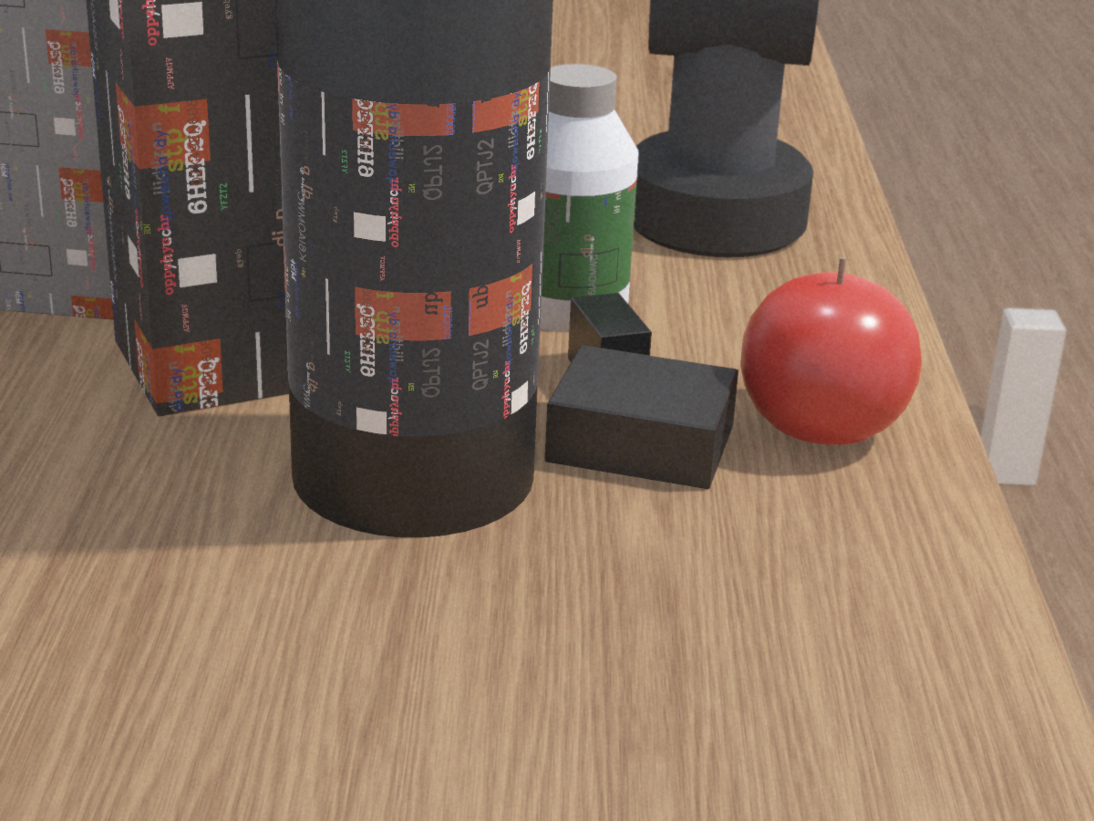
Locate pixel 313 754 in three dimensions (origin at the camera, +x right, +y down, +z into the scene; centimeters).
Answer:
(-6.7, 9.8, 51.2)

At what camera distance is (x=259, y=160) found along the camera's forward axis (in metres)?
0.652

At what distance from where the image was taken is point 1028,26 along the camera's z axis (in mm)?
4485

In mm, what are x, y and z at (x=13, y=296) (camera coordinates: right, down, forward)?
(-225, -48, 754)

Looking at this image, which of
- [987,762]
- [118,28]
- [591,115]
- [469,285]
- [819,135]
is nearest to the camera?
[987,762]

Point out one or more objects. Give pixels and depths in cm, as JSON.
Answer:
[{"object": "bottle", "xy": [585, 193], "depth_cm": 73.1}]

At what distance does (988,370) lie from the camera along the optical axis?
9.125 feet

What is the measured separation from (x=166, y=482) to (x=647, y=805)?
0.766ft

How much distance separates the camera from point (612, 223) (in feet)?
2.436

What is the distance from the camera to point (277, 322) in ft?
2.249

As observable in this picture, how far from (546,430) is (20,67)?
0.256m

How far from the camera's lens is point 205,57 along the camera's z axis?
626 mm

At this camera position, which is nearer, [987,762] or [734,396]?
[987,762]

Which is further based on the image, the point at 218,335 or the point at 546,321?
the point at 546,321

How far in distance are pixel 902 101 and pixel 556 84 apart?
3340 mm

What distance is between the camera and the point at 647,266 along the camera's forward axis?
825mm

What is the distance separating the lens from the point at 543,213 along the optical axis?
59.9 cm

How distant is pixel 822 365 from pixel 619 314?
0.100 metres
